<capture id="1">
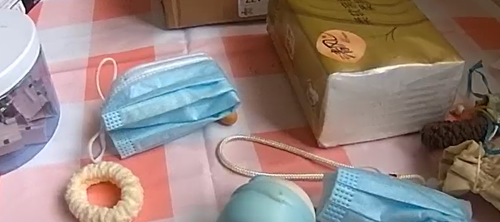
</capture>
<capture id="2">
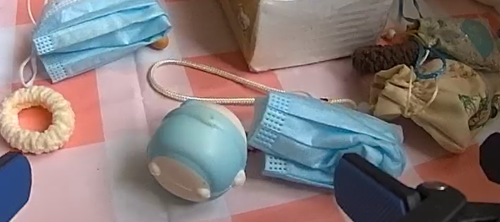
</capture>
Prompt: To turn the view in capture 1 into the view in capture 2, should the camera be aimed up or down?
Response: down

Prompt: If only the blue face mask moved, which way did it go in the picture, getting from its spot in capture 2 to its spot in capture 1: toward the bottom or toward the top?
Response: toward the bottom

